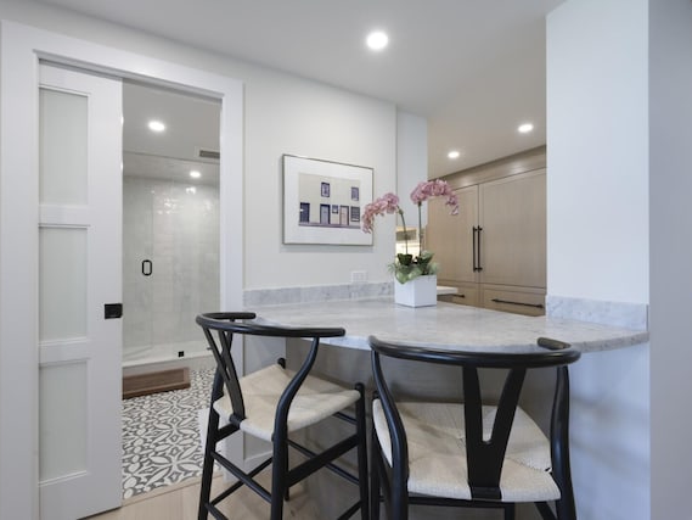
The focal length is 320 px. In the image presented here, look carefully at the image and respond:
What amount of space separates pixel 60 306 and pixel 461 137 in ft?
10.9

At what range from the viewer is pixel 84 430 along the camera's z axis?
155cm

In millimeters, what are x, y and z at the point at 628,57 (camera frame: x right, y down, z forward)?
(1058, -757, 1237)

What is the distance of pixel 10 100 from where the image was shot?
4.49 feet

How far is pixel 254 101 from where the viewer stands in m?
1.95

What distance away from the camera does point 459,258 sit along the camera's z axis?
4.30 meters

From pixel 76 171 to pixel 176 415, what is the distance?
1960 mm

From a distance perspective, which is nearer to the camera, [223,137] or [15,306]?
[15,306]

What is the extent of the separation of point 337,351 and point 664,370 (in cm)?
126

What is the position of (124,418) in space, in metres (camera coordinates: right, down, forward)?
(-1.74, 1.24, 2.50)

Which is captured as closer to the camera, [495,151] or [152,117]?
[152,117]

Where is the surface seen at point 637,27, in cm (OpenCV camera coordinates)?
(107, -85, 121)

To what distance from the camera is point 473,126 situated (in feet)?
9.63

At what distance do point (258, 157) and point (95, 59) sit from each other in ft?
2.84

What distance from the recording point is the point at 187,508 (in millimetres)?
1606

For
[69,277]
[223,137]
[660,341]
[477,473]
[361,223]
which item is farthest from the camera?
[361,223]

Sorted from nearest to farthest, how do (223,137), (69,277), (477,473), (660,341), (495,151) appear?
(477,473) → (660,341) → (69,277) → (223,137) → (495,151)

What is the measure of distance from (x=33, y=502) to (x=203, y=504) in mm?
878

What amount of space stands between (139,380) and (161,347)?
2.84ft

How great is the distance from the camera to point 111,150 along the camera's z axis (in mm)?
1603

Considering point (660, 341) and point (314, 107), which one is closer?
point (660, 341)

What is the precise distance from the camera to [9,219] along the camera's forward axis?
1.37m

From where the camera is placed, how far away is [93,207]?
1.57 m
